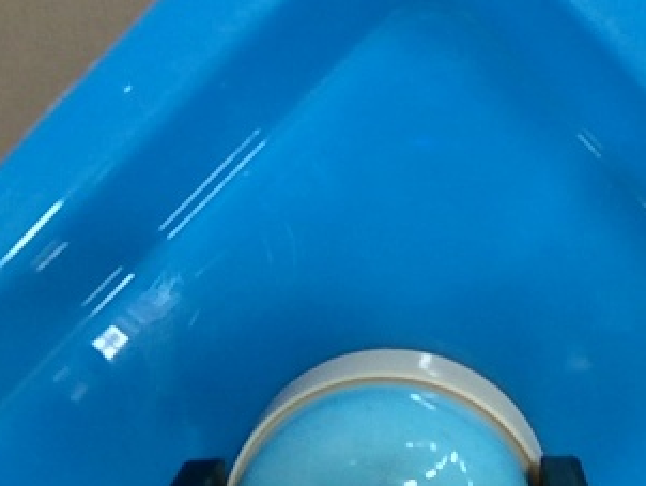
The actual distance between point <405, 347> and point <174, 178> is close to 5 centimetres.
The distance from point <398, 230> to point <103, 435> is 7 centimetres.
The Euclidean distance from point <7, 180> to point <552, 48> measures 9 centimetres.
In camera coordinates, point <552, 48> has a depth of 14 centimetres.
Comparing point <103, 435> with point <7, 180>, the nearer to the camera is point <7, 180>.
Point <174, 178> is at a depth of 15 centimetres.
